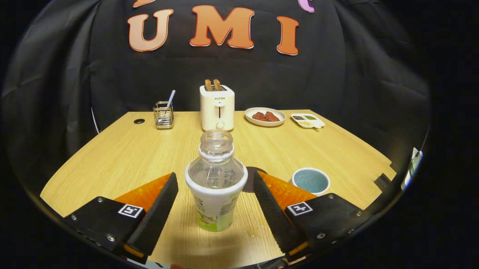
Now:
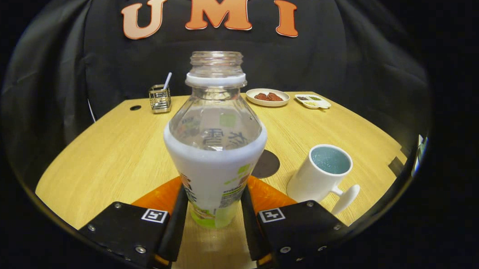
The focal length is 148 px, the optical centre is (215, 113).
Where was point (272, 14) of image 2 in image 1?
[274, 31]
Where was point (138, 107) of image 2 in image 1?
[142, 121]
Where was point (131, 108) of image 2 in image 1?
[134, 121]
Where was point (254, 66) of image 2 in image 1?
[255, 85]
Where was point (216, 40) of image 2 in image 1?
[219, 58]
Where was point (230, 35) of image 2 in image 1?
[232, 53]
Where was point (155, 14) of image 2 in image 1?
[161, 27]
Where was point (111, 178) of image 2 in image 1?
[120, 188]
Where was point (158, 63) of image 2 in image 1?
[161, 77]
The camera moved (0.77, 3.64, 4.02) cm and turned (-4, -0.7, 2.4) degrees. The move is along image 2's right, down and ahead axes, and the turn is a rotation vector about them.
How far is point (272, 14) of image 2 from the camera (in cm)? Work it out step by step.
Match in image 1: (274, 31)
Lens distortion: too large to triangulate
Estimated depth ≈ 59.4 cm
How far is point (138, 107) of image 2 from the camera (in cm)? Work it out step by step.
Match in image 1: (142, 121)
Lens distortion: too large to triangulate
Estimated depth ≈ 55.4 cm
